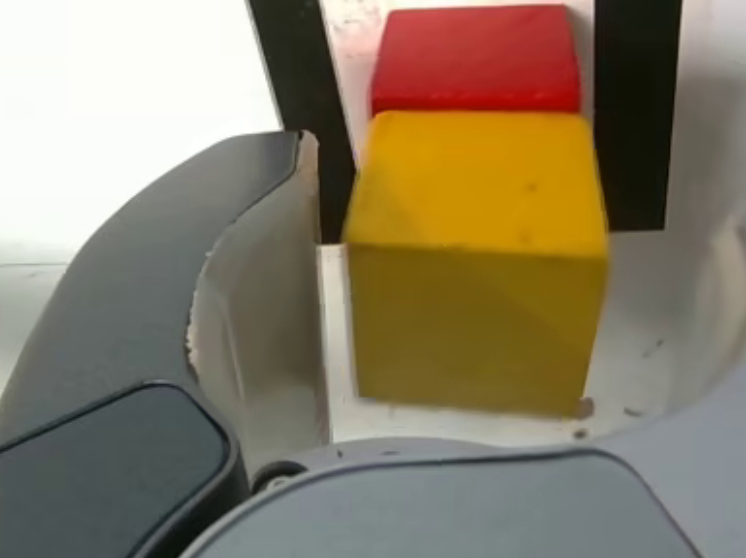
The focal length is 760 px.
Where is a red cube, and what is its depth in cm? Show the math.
Position in the image: (504, 57)
Endpoints: (375, 62), (575, 58)
Span in the image = √((575 − 375)² + (62 − 58)²) = 200 px
Actual span ≈ 4.0 cm
Distance = focal length × actual span / span in the image = 760 × 4.0 / 200 = 15.2 cm
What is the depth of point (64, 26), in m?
0.197
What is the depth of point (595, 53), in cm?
17.5
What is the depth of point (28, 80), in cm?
21.1
